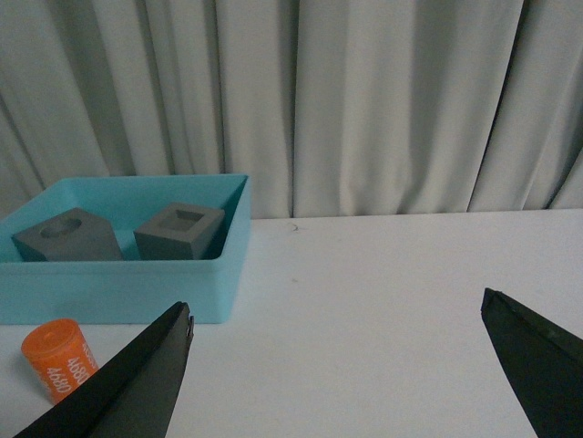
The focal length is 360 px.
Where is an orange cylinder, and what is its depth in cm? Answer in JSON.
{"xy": [56, 349], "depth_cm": 32.2}
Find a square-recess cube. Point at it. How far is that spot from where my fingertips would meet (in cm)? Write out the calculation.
Where the fingertips would meet: at (320, 305), depth ~ 10.0 cm
Square-recess cube: at (180, 233), depth ~ 47.5 cm
Ahead = object depth - fingertip depth = 47.5 - 10.0 = 37.5 cm
Right of the fingertips ~ -15.4 cm
Down from the fingertips ~ -1.0 cm
Straight-line distance = sqrt(ahead**2 + right**2 + down**2) = sqrt(37.5**2 + (-15.4)**2 + (-1.0)**2) = 40.6 cm
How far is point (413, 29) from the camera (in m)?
0.513
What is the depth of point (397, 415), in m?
0.348
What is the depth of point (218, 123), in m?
0.577
